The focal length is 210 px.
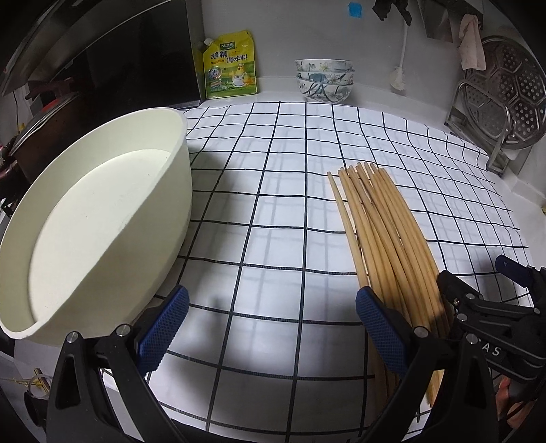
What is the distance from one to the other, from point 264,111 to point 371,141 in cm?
18.2

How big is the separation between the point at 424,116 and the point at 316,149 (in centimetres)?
43.4

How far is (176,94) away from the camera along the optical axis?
387 millimetres

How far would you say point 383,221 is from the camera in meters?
0.176

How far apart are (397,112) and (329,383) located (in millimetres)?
547

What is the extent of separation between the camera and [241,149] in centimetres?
25.6

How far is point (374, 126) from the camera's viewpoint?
0.297 metres

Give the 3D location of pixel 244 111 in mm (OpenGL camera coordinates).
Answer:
(-50, 205, -322)

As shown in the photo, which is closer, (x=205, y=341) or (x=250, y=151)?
(x=205, y=341)

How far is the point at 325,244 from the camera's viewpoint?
0.543ft

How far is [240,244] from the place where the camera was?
168mm

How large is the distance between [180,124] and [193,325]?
16.3 centimetres

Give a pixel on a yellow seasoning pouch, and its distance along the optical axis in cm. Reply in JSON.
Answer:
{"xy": [230, 64], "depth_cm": 37.2}

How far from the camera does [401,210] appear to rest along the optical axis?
18.3 centimetres

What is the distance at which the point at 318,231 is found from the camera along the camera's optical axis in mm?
174

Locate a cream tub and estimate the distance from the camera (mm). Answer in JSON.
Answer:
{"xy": [102, 211], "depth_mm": 166}

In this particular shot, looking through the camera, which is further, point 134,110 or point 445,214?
point 134,110

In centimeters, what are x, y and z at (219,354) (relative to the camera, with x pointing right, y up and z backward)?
(-3.4, -8.0, -11.3)

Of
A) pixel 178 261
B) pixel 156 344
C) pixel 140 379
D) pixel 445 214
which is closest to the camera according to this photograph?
pixel 140 379
